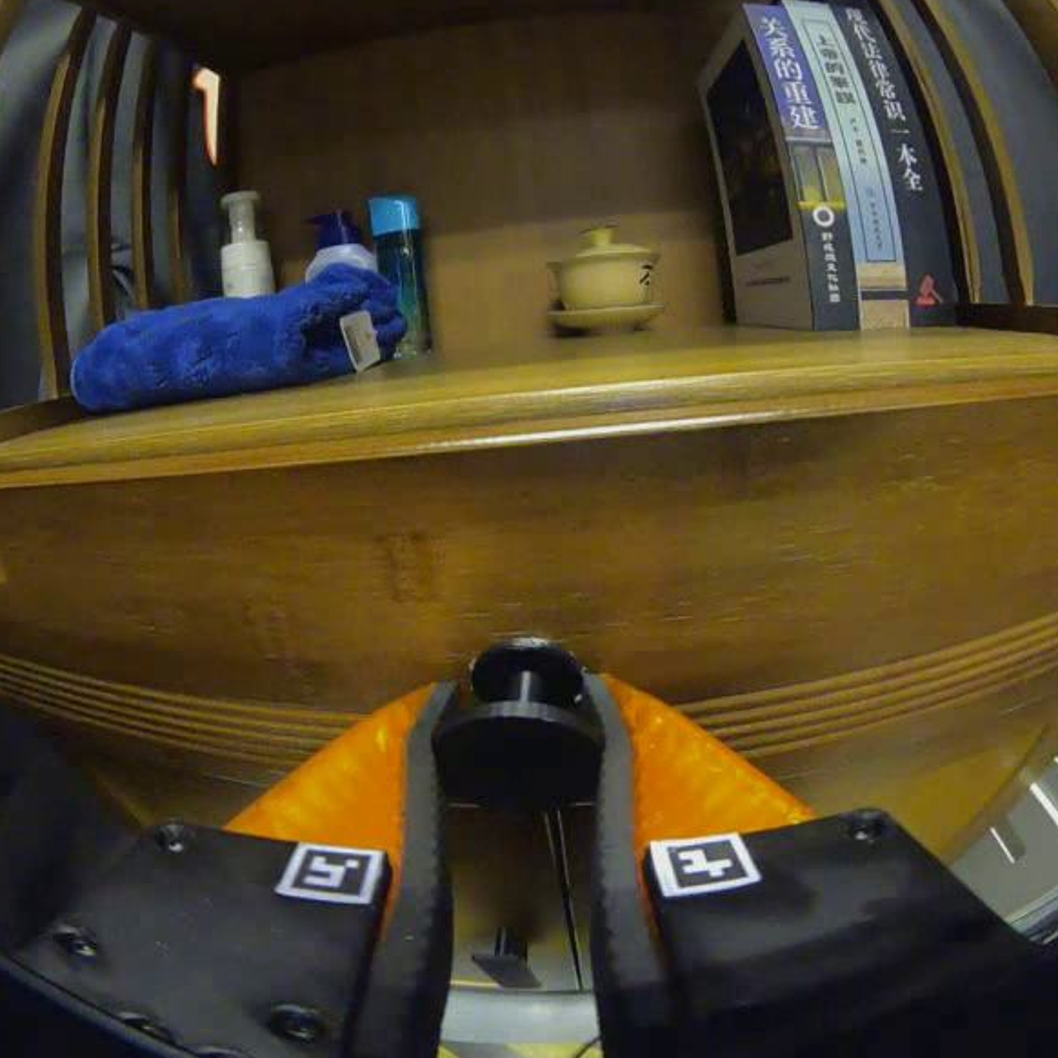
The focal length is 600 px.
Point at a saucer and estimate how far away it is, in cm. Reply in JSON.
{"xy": [620, 317], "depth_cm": 41.1}
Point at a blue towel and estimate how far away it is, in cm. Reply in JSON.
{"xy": [233, 344], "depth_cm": 26.3}
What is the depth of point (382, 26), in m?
0.406
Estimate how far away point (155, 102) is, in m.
0.323
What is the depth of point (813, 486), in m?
0.130
